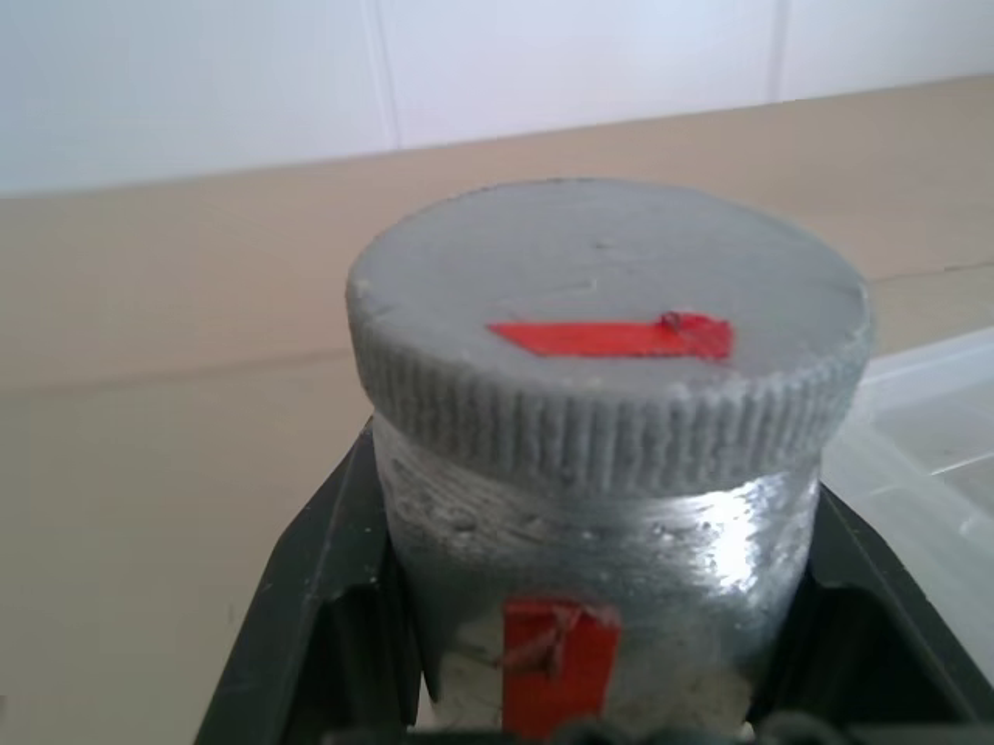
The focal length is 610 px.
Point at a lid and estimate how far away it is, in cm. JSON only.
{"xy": [606, 332], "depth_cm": 5.4}
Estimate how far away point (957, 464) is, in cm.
17.9
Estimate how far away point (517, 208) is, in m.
0.07
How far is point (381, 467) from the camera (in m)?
0.06
